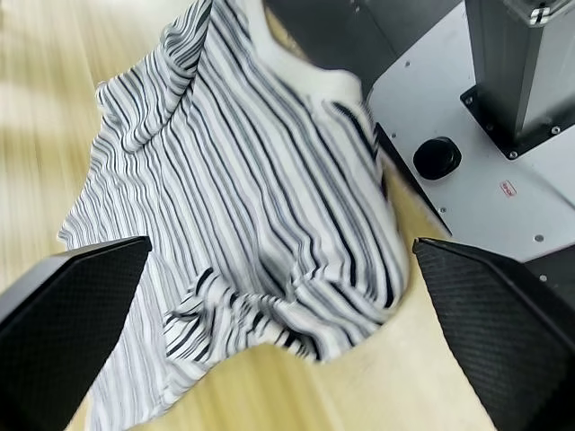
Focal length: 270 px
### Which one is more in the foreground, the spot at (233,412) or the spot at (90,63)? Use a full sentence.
Checking the spot at (233,412) against the spot at (90,63), the one with less depth is the spot at (233,412).

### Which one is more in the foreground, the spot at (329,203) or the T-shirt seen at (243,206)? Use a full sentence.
Checking the spot at (329,203) against the T-shirt seen at (243,206), the one with less depth is the spot at (329,203).

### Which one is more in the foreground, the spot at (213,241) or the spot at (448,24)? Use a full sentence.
Checking the spot at (213,241) against the spot at (448,24), the one with less depth is the spot at (213,241).

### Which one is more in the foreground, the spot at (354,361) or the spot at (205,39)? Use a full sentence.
Checking the spot at (354,361) against the spot at (205,39), the one with less depth is the spot at (354,361).

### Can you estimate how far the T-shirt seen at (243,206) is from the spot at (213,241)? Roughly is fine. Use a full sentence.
The direct distance between the spot at (213,241) and the T-shirt seen at (243,206) works out to 0.04 metres.

